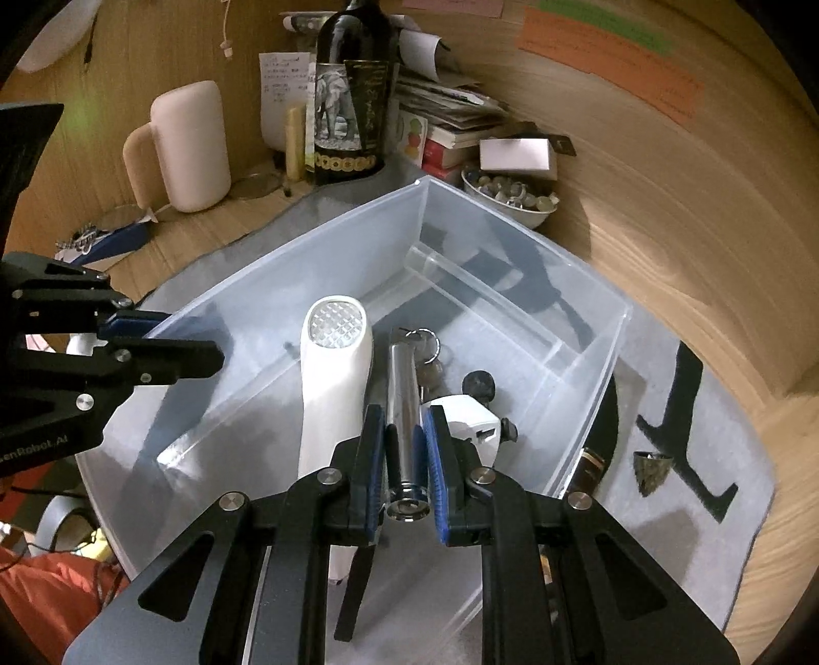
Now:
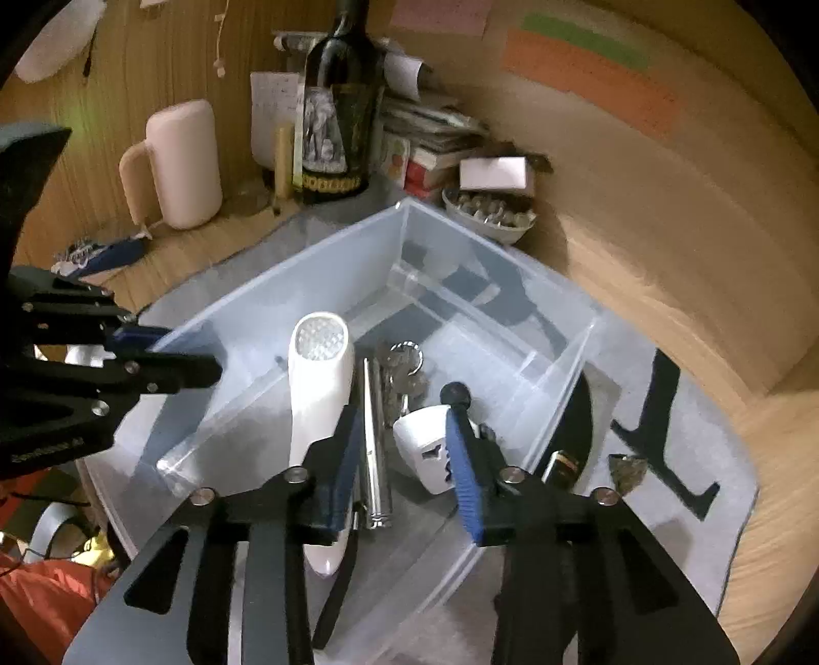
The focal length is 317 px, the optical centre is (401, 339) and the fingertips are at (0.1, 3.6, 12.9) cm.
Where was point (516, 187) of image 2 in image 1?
[539, 169]
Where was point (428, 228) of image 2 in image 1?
[447, 208]
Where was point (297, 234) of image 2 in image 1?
[308, 215]
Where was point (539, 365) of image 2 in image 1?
[565, 356]
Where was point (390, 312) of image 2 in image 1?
[408, 297]
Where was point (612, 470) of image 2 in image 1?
[637, 469]
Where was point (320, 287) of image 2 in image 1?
[332, 269]
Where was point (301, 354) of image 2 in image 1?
[315, 340]
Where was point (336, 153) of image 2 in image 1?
[349, 131]
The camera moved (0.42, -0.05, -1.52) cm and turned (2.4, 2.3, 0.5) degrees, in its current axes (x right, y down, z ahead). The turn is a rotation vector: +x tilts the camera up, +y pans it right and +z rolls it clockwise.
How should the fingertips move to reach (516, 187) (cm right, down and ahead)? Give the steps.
Match in image 1: (539, 169)
Lens distortion: too large to triangulate
Depth by eye: about 27.7 cm
Right of the camera: about 11.6 cm
Down from the camera: about -15.4 cm
Offset = (right, down, depth) - fingertips = (11.6, -15.4, 27.7) - (0.1, 3.6, 12.9) = (11.5, -19.0, 14.8) cm
If I closed now, would that point be between the fingertips? no
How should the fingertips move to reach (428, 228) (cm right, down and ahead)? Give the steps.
Match in image 1: (447, 208)
Lens distortion: small
Without the rotation = (447, 208) rotated by (-2.4, -2.3, -0.5) degrees = (432, 224)
Disparity in x = 432 - 428 = 4 px, too small to triangulate
Depth by eye: about 22.4 cm
Right of the camera: about 2.0 cm
Down from the camera: about -8.3 cm
Offset = (right, down, depth) - fingertips = (2.0, -8.3, 22.4) - (0.1, 3.6, 12.9) = (1.9, -11.9, 9.5) cm
If I closed now, would that point be between the fingertips? no
